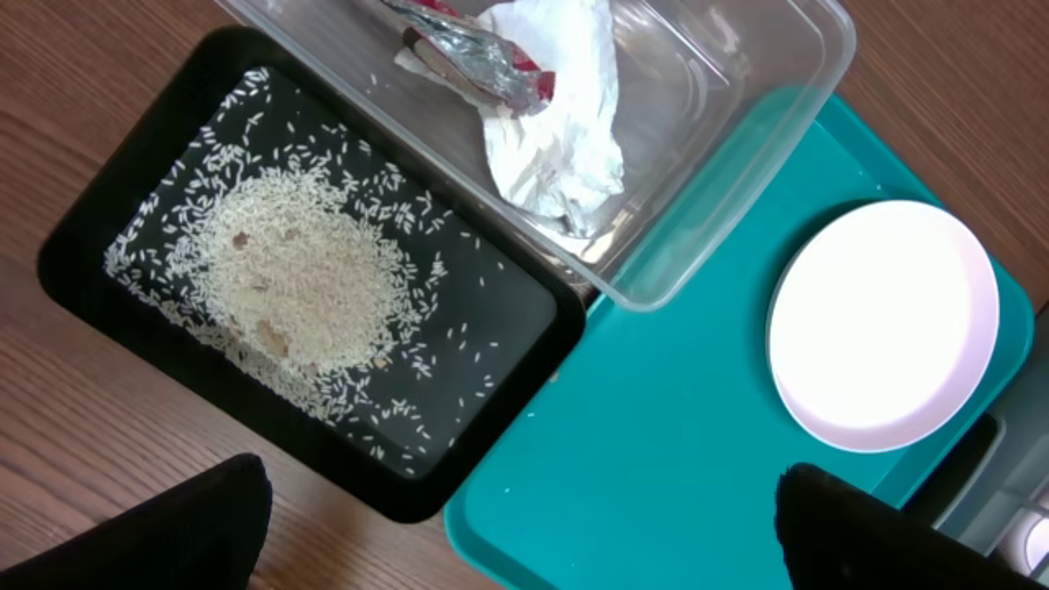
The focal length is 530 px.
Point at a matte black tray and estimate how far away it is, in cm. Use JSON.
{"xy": [522, 312], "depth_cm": 36.6}
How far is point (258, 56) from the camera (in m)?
0.319
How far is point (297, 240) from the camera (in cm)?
33.7
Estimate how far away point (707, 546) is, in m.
0.413
